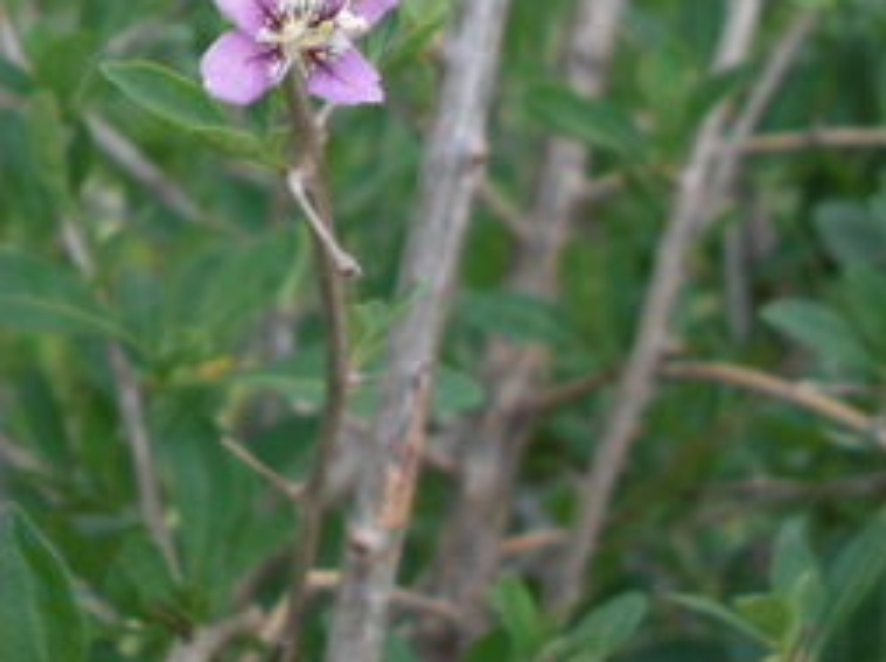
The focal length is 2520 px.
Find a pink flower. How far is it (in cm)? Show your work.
Location: (295, 33)
Edge pixels: (211, 43), (390, 8)
Apparent size = sqrt((390 - 211)^2 + (43 - 8)^2) = 182 px
Real size ≈ 1.6 cm
Distance from the camera = focal length * real size / apparent size = 2520 * 1.6 / 182 = 22.2 cm
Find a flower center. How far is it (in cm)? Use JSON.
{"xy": [313, 26], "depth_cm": 21.7}
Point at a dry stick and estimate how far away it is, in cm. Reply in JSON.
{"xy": [428, 257], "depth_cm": 27.9}
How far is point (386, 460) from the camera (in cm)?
27.1
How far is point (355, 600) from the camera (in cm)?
27.6
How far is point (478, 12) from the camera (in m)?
0.279
